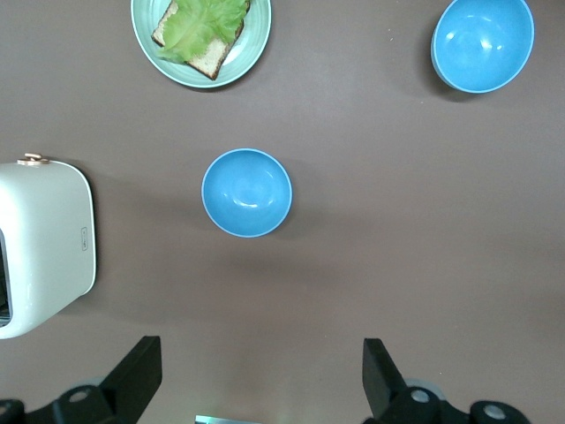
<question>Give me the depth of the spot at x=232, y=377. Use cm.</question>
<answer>about 64.6 cm</answer>
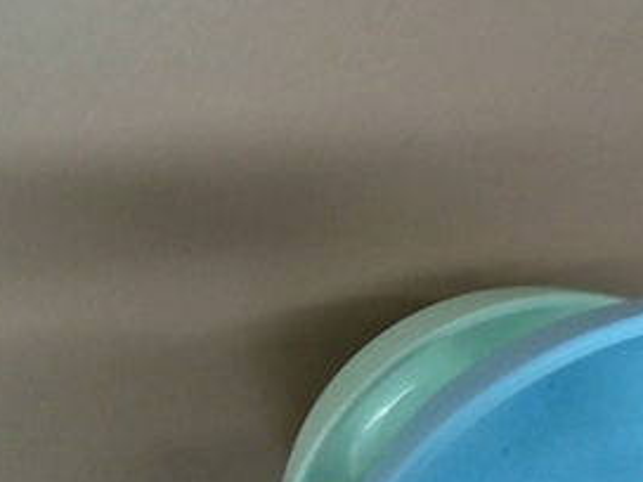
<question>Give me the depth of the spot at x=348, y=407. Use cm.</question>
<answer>about 21.1 cm</answer>
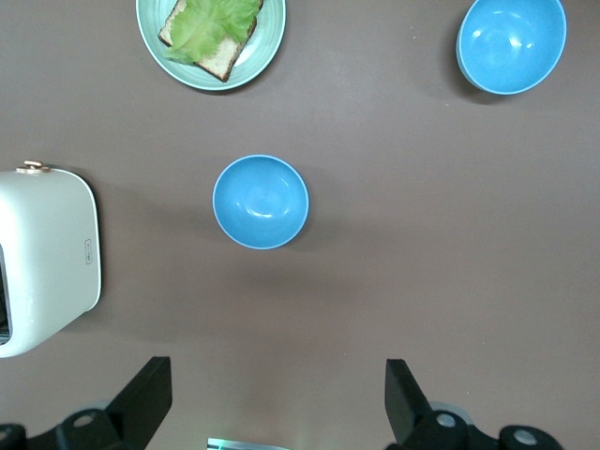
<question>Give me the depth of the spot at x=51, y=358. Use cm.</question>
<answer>about 63.4 cm</answer>
